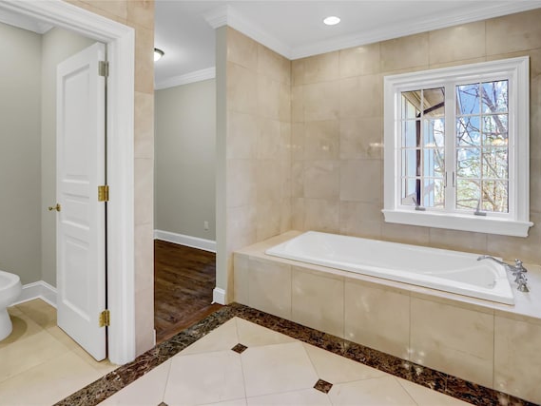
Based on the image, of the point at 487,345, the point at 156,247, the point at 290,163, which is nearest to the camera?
the point at 487,345

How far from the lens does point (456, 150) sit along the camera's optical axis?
9.46 feet

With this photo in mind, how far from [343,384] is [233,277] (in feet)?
4.66

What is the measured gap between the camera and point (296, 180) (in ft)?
12.4

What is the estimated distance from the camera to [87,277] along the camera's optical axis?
6.94 ft

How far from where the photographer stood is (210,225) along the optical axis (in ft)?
15.5

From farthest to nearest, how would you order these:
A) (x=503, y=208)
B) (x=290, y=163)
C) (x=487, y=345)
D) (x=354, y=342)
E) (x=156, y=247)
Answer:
1. (x=156, y=247)
2. (x=290, y=163)
3. (x=503, y=208)
4. (x=354, y=342)
5. (x=487, y=345)

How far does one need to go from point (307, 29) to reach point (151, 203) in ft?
7.52

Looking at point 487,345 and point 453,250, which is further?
point 453,250

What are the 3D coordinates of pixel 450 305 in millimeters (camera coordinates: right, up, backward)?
(1105, -631, -1915)

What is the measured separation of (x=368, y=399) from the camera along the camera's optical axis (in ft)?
5.67

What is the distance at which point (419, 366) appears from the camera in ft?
6.58

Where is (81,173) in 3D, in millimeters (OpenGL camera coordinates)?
(-1257, 196, -2147)

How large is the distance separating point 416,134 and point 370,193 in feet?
2.41

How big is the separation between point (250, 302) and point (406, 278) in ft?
4.50

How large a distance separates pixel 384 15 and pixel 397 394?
9.70 ft

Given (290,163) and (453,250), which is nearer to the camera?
(453,250)

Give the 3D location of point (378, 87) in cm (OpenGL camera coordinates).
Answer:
(109, 115, -314)

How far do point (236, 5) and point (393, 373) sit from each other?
3007mm

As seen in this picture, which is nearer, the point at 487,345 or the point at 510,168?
the point at 487,345

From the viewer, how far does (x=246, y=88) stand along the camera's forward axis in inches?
121

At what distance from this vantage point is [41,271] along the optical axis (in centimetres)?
306

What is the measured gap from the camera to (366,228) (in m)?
3.32
